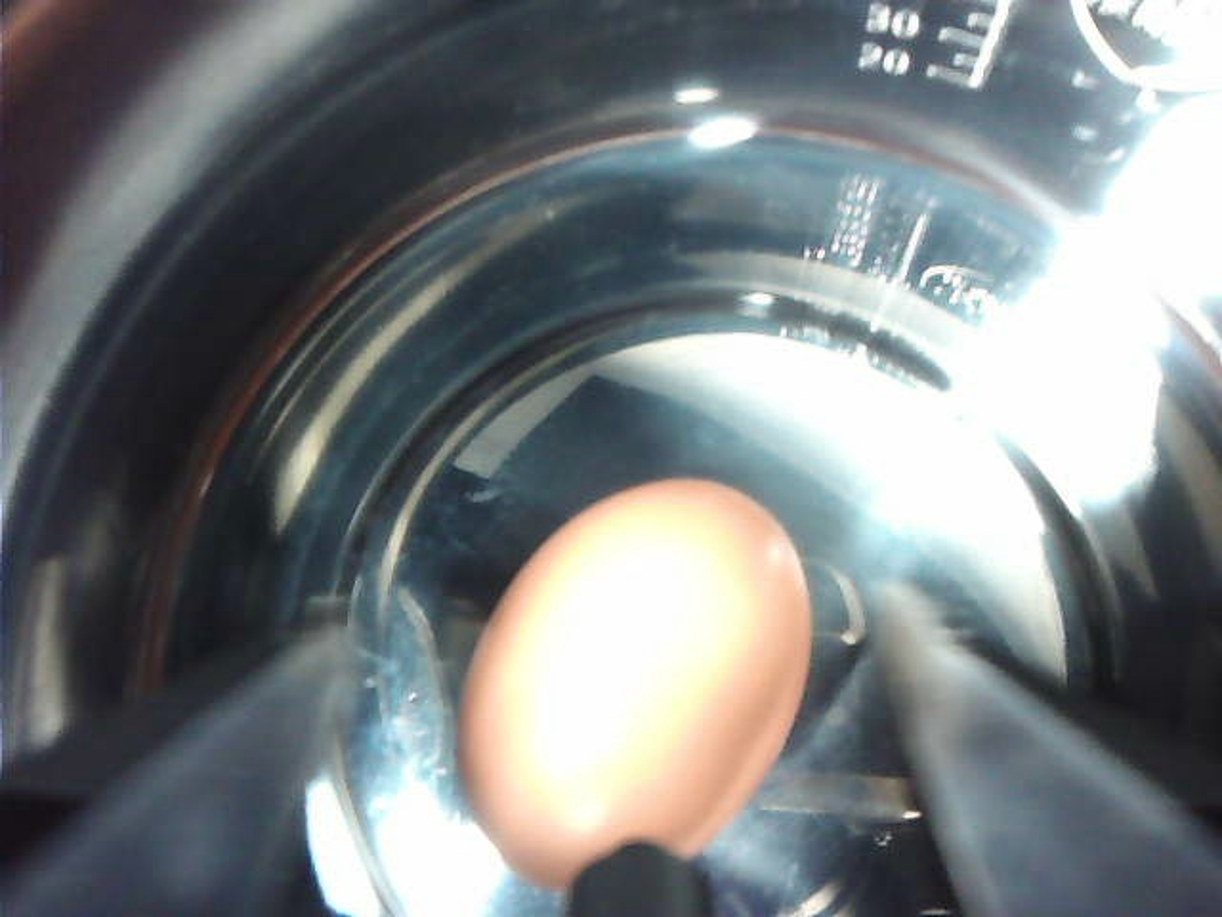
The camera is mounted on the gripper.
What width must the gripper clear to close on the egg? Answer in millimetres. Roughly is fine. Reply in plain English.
Just about 40 mm.
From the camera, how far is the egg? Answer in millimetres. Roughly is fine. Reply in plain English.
I'd say 100 mm.
